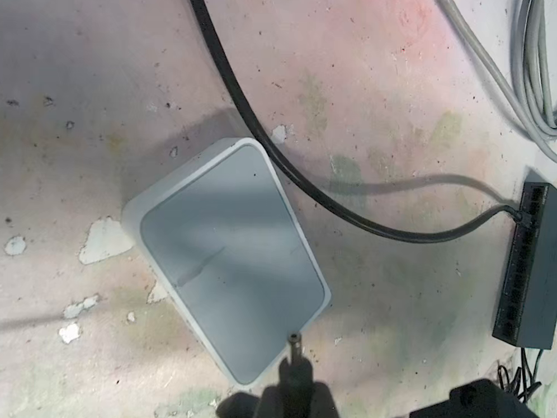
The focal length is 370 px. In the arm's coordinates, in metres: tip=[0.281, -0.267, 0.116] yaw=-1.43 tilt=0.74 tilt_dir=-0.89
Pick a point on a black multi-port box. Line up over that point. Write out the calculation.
Black multi-port box: at (537, 264)
Spot straight below the gripper: (167, 292)
Gap right in the image: about 0.380 m
Gap up in the image: about -0.064 m (measured in the arm's xy plane; from this camera angle, the point appears above the landing spot)
Image right, in the arm's axes = (cos(yaw), sin(yaw)) = (cos(-1.43), sin(-1.43)) = (0.140, -0.990)
Image up, in the arm's axes = (-sin(yaw), cos(yaw)) = (0.990, 0.140)
Move = gap right * image right + gap up * image up = 0.380 * (0.140, -0.990) + (-0.064) * (0.990, 0.140) = (-0.010, -0.385) m
New position = tip + move = (0.281, -0.267) + (-0.010, -0.385) = (0.271, -0.652) m
Length of the move = sqrt((-0.010)^2 + (-0.385)^2) = 0.385 m
Lined up to begin with (within 0.02 m)? 0.385 >= 0.02, so no
